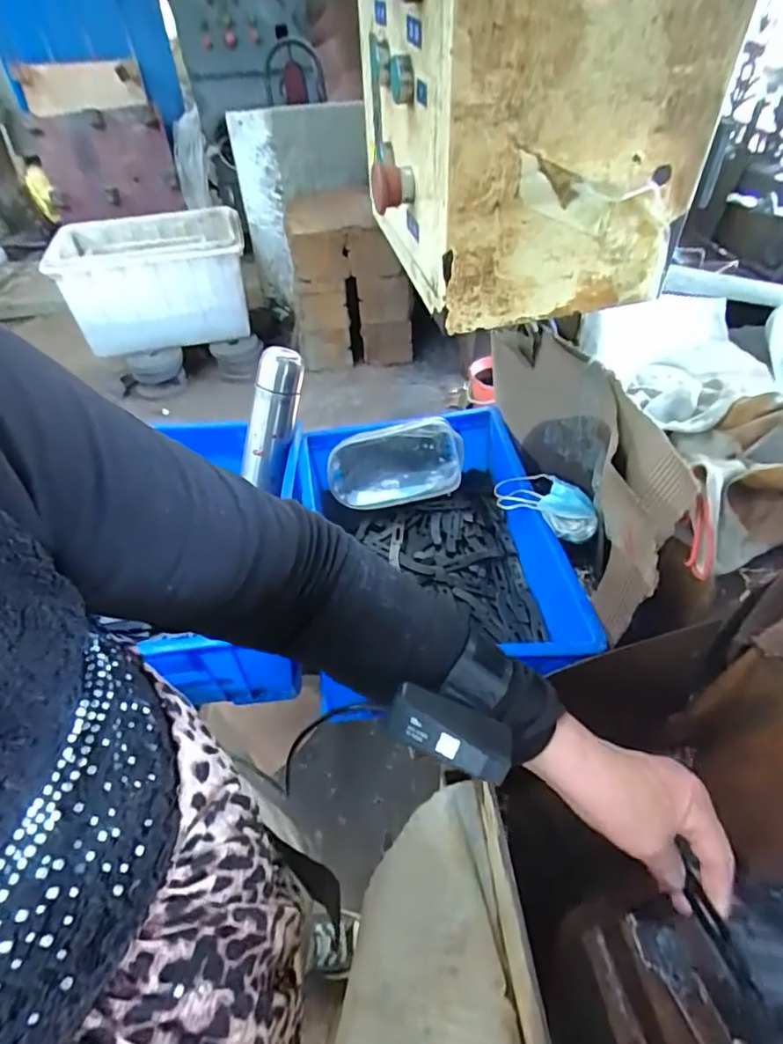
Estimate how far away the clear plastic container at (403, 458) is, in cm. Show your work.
Opposite edges: (326, 479), (464, 450)
Actual size: about 21.1 cm
Apparent size = sqrt((464 - 326)^2 + (479 - 450)^2) = 141 px
Focal length: about 550 px
Depth = focal length * actual size / apparent size = 550 * 21.1 / 141 = 82.3 cm
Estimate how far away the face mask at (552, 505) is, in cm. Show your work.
Opposite edges: (499, 482), (596, 533)
Actual size: about 13.4 cm
Apparent size = sqrt((596 - 499)^2 + (533 - 482)^2) = 110 px
Depth = focal length * actual size / apparent size = 550 * 13.4 / 110 = 67.0 cm
